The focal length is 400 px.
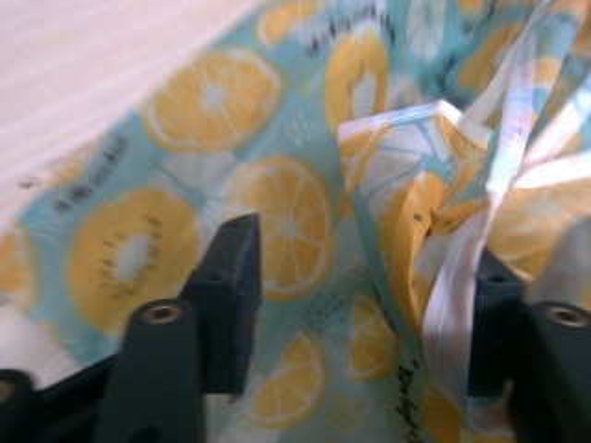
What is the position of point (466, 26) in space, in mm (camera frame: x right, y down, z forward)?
(88, -100, 203)

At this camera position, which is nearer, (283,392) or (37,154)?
(283,392)

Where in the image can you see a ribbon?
(503, 165)

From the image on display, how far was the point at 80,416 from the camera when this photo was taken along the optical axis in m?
0.064

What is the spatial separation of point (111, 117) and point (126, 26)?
50 millimetres

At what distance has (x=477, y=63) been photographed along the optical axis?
0.193 m

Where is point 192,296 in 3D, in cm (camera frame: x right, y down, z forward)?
(-2.0, 1.4, 7.7)

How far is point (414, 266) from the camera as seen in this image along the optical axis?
89mm

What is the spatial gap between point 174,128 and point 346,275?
0.277 feet

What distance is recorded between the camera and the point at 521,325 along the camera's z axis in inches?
2.77

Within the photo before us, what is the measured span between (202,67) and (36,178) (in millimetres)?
80

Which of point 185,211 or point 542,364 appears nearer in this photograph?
point 542,364

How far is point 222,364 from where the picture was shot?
3.10 inches

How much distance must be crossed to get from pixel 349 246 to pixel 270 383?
0.054 m

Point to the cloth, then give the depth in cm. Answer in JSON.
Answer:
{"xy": [122, 250], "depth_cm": 13.8}

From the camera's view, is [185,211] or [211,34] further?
[211,34]

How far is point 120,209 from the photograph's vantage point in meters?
0.142

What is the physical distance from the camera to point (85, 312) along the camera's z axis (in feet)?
0.437

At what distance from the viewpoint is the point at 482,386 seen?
7.7 centimetres
